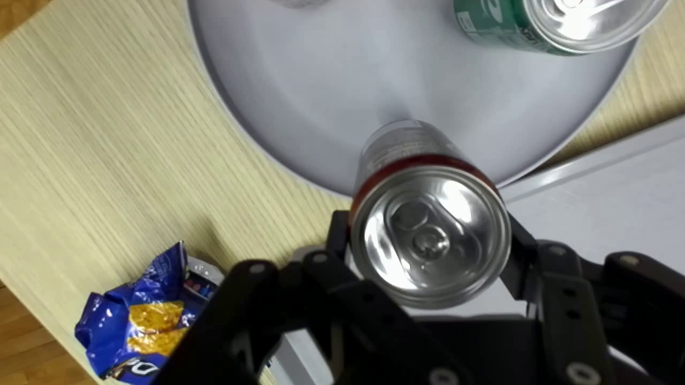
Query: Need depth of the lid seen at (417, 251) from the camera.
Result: Somewhere near 14.3 cm.
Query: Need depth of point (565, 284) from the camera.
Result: Somewhere near 9.6 cm.
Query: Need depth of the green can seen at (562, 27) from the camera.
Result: Somewhere near 14.2 cm.
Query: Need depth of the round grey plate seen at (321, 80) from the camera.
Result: Somewhere near 25.2 cm.
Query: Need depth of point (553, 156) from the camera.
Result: Somewhere near 26.2 cm.
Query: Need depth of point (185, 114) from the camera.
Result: Somewhere near 27.0 cm.
